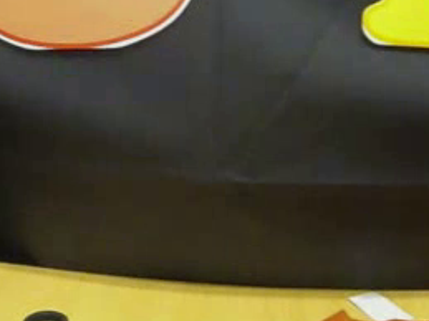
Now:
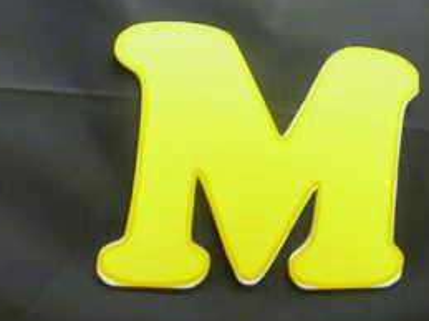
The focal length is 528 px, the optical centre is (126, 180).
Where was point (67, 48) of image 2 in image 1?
out of view
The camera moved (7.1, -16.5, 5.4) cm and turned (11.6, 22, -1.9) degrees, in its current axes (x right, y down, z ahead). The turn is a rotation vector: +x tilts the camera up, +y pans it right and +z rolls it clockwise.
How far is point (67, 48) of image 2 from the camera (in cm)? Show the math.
Same point in image 1: out of view, so can't triangulate
Estimated depth ≈ 53.3 cm
